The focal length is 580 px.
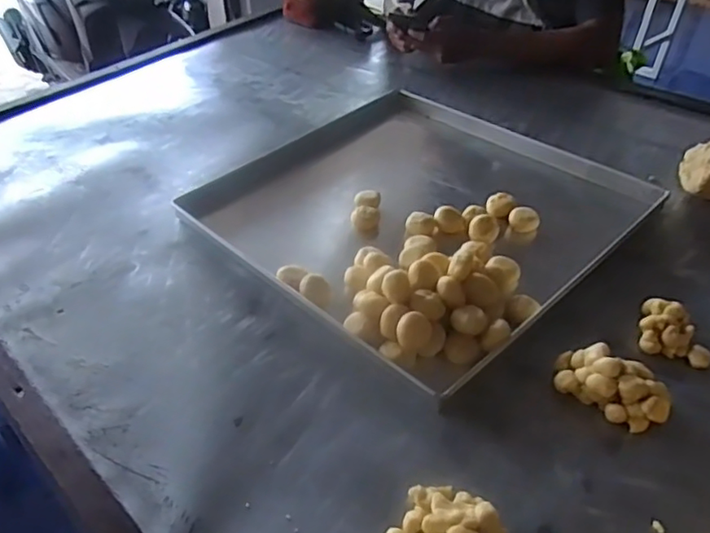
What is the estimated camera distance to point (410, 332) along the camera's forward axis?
0.643 meters

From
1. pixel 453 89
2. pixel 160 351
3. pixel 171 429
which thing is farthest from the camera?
pixel 453 89

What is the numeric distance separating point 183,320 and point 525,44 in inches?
38.39

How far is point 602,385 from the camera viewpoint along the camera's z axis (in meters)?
0.596

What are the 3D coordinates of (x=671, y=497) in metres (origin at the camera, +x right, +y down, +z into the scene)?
(0.283, 0.210, 0.545)

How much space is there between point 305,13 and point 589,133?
29.37 inches

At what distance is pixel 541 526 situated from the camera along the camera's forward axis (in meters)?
0.520

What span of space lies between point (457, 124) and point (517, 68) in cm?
31.6

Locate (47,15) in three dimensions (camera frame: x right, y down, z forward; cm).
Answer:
(-116.6, -94.0, 217.1)

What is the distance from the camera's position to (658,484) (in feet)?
1.818

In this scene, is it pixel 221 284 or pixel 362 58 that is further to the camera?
pixel 362 58

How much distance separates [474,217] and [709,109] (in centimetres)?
58.1

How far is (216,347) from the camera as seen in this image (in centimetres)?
66.7

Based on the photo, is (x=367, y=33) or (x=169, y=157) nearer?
(x=169, y=157)

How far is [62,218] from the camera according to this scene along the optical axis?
2.857 ft

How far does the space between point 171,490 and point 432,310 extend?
0.335 meters

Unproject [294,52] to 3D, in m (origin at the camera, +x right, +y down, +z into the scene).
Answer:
(-0.145, -0.485, 1.369)

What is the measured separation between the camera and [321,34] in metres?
1.432

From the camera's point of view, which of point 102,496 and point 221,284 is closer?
point 102,496

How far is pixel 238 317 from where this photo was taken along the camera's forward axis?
2.319 feet

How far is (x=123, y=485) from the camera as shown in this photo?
20.92 inches

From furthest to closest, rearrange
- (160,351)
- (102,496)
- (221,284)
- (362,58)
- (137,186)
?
(362,58)
(137,186)
(221,284)
(160,351)
(102,496)

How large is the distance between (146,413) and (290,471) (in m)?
0.174
